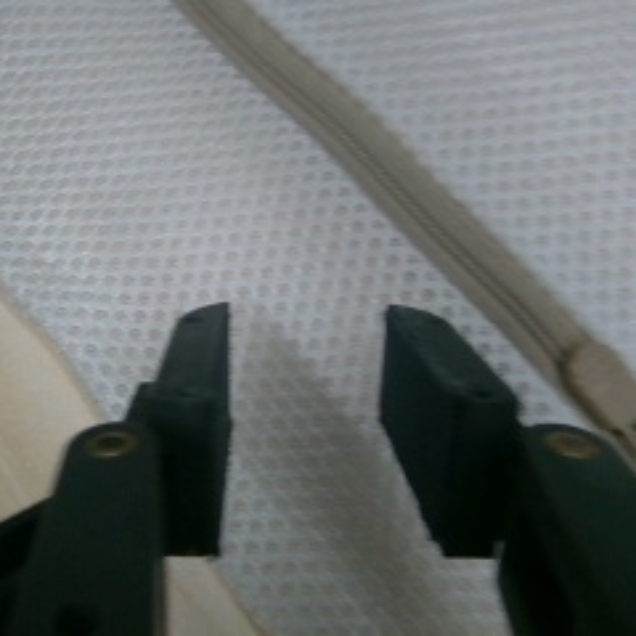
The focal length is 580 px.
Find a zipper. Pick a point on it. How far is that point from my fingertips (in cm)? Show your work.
Where the fingertips would meet: pixel (304, 351), depth ≈ 11.2 cm
Zipper: pixel (576, 364), depth ≈ 11.5 cm
Forward = object depth − fingertip depth = 11.5 − 11.2 = 0.3 cm
Right of the fingertips ≈ 5.5 cm
Down from the fingertips ≈ 0.3 cm
Total distance = √(forward² + right² + down²) = √(0.3² + 5.5² + 0.3²) = 5.5 cm
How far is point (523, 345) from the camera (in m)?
0.117
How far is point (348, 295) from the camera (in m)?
0.123
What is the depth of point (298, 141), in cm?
13.1
